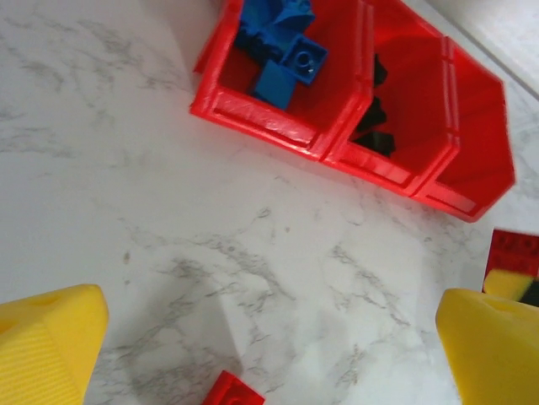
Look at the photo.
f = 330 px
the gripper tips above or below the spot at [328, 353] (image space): above
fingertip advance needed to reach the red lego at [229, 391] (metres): 0.060
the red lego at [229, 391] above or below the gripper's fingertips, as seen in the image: below
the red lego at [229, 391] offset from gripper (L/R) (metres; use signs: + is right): -0.028
